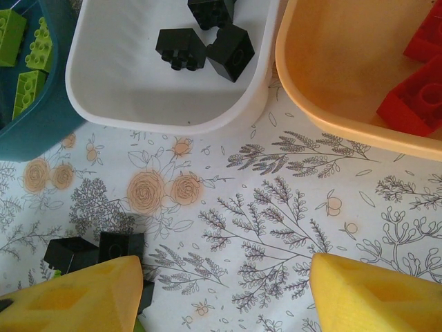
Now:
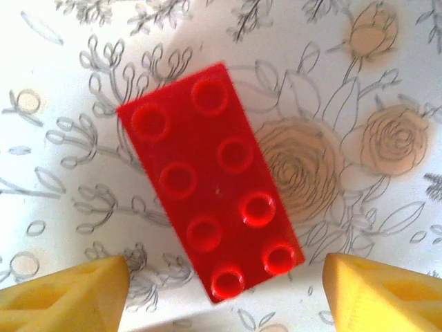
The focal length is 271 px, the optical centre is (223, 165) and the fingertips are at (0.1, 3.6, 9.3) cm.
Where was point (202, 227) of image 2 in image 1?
out of view
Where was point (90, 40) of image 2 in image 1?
[388, 208]
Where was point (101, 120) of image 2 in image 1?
[386, 244]
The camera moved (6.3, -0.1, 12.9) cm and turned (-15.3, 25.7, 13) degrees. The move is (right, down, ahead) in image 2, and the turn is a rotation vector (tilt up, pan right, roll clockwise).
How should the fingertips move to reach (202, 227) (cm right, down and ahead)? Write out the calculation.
Same point in image 1: out of view, so can't triangulate
Estimated depth ≈ 7.3 cm
Right of the camera = (x - centre x) * depth / focal length = (202 - 223) * 7.3 / 271 = -0.6 cm
Down from the camera = (y - centre y) * depth / focal length = (227 - 165) * 7.3 / 271 = 1.7 cm
Offset = (right, down, depth) - fingertips = (-0.6, 1.7, 7.3) - (0.1, 3.6, 9.3) = (-0.7, -1.9, -2.0) cm
Between the fingers? no
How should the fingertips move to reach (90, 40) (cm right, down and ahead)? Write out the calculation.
Same point in image 1: (388, 208)
Lens distortion: small
Corrected for the turn = (388, 208) rotated by (15.3, -25.7, -13) degrees = (248, 113)
Parallax in x = 248 - 90 = 158 px
Pixels from centre = 248 - 223 = 25 px
Depth = (focal length * move right - pixels from centre * move ahead) / parallax = (271 * 6.3 - 25 * 12.9) / 158 = (1707.3 - 322.5) / 158 = 1384.8 / 158 = 8.8 cm
Right of the camera = (x - centre x) * depth / focal length = (90 - 223) * 8.8 / 271 = -4.3 cm
Down from the camera = (y - centre y) * depth / focal length = (40 - 165) * 8.8 / 271 = -4.1 cm
Offset = (right, down, depth) - fingertips = (-4.3, -4.1, 8.8) - (0.1, 3.6, 9.3) = (-4.4, -7.7, -0.5) cm
Between the fingers? no
